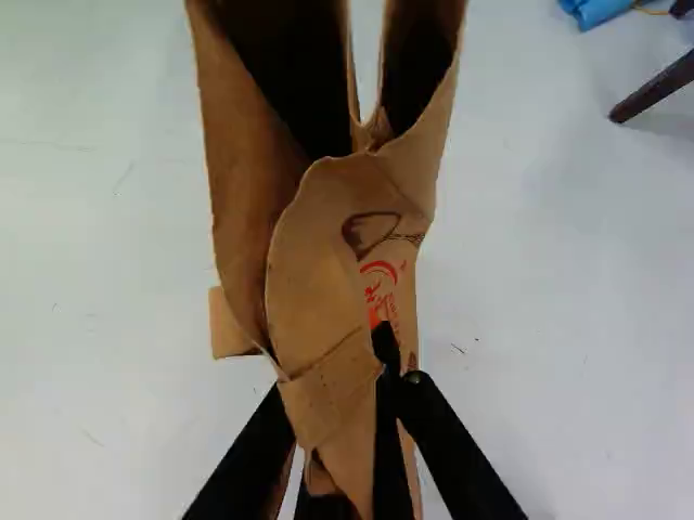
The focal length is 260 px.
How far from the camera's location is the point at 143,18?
1.920 ft

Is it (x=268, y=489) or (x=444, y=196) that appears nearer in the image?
(x=268, y=489)

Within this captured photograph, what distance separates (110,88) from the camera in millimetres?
573

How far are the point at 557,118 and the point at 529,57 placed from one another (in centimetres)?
15.5

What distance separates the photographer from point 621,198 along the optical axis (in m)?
0.538

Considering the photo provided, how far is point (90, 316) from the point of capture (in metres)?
0.536

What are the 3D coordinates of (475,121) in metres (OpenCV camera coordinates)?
(0.258, -0.323, 0.556)

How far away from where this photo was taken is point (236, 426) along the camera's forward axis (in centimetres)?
51.4

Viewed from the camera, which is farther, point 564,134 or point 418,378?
point 564,134

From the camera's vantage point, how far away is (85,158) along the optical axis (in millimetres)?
561

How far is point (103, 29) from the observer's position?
23.03 inches

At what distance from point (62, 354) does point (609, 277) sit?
115.7 centimetres

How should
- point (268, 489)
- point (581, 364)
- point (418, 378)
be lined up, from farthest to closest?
point (581, 364) > point (418, 378) > point (268, 489)

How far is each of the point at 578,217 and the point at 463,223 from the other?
0.244 meters

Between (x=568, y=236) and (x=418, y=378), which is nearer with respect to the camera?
(x=418, y=378)

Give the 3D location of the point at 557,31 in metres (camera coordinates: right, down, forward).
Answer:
(0.464, -0.552, 0.571)

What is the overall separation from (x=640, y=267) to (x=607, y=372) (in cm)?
22.9

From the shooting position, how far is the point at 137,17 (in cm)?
58.6

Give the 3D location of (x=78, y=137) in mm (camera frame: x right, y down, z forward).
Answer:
(-627, -304, 565)

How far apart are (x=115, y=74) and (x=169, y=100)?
15.8 centimetres

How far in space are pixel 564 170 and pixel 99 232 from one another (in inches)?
39.58

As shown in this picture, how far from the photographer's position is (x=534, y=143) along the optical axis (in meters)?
0.551

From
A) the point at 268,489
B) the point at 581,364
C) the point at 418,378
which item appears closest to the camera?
the point at 268,489
